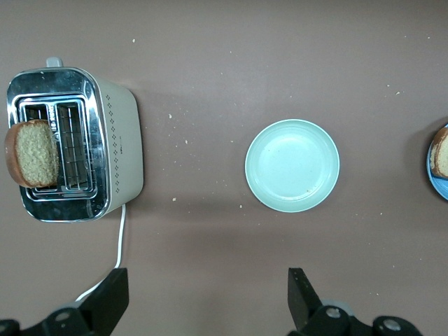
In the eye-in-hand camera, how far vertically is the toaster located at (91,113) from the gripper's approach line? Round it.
Up by 5 inches

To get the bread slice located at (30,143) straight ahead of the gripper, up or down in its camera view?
Up

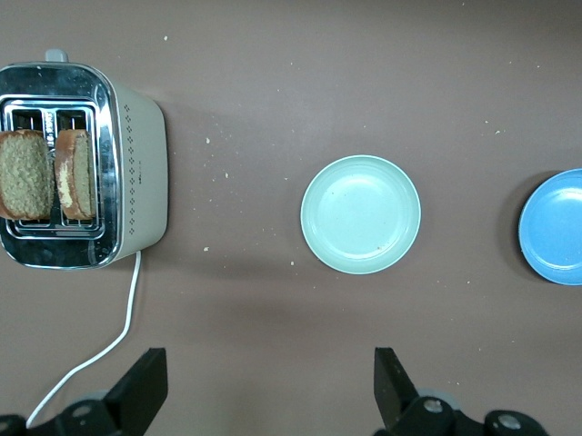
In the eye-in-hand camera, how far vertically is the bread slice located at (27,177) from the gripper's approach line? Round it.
Up by 4 inches

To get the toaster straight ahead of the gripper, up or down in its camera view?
Up

